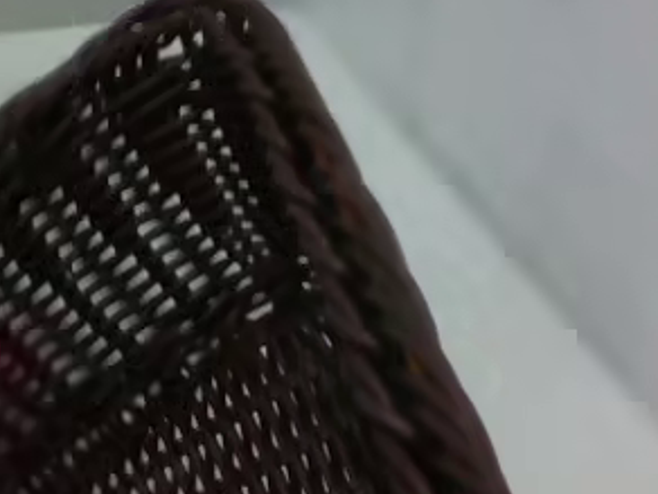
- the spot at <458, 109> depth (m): 0.635
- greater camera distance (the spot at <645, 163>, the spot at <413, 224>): spot at <413, 224>
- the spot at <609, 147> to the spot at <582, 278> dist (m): 0.062
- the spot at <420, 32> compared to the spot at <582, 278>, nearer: spot at <582, 278>
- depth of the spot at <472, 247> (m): 0.623
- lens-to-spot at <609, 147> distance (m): 0.521
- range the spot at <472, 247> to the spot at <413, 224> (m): 0.031
